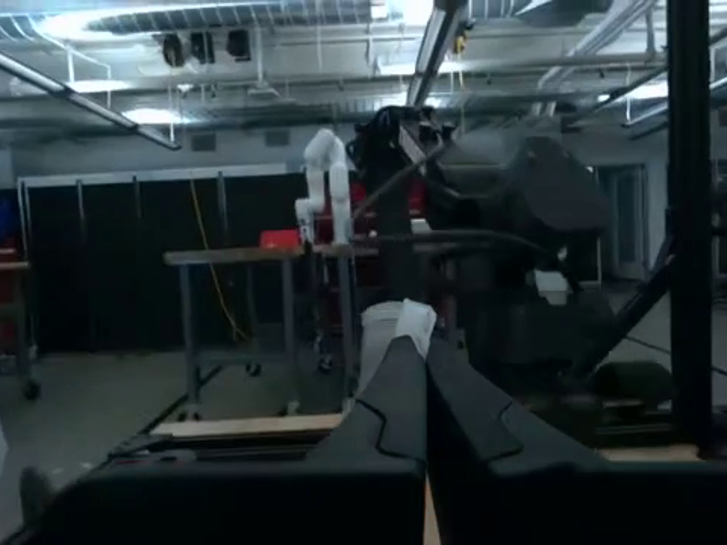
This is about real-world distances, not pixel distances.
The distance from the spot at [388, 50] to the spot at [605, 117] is 240.6 cm.
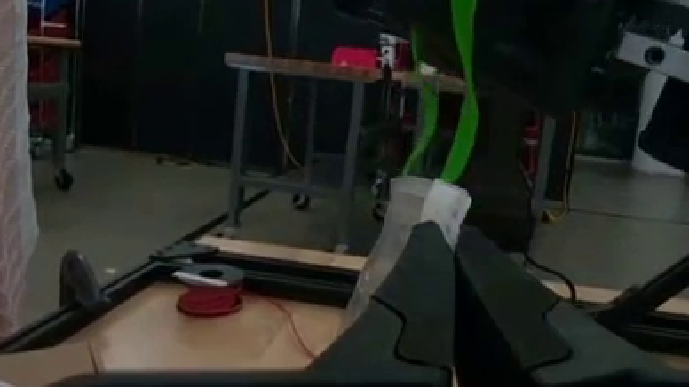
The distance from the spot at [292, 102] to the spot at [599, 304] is 330.7 cm.
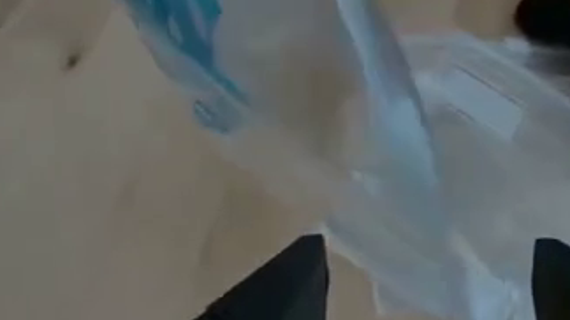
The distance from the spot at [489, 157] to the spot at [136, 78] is 18.1 cm.
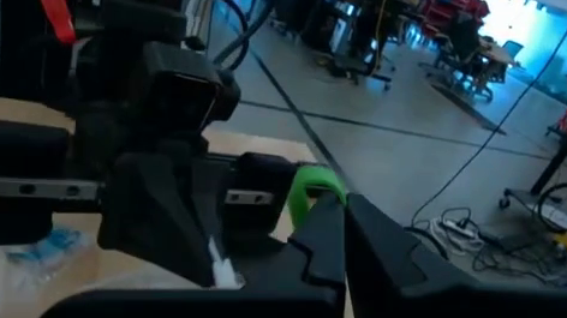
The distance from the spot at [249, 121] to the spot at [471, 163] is 192.8 cm.
